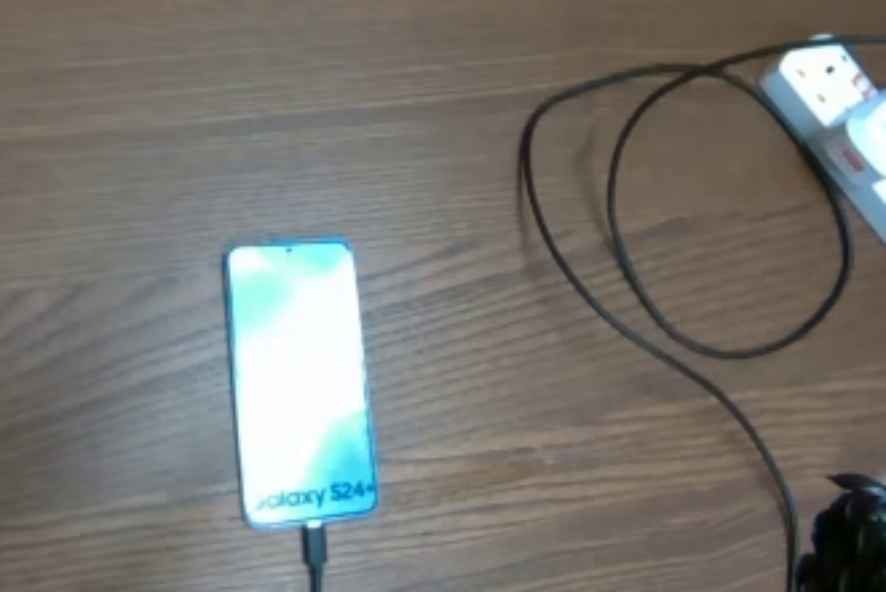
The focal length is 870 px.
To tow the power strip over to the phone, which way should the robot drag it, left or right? Left
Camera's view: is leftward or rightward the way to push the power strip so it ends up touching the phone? Leftward
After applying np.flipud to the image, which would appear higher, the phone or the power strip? The phone
